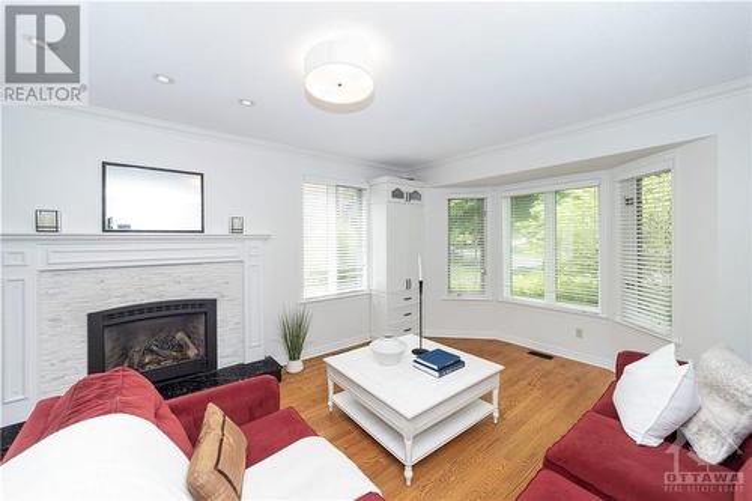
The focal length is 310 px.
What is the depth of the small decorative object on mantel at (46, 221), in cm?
231.9
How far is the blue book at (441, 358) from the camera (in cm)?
223.7
